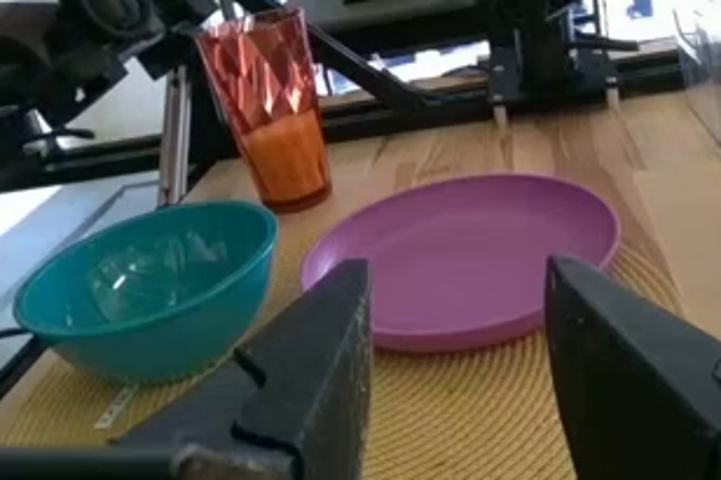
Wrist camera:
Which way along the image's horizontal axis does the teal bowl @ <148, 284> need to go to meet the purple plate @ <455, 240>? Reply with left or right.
right
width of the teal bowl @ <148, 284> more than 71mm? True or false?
True.
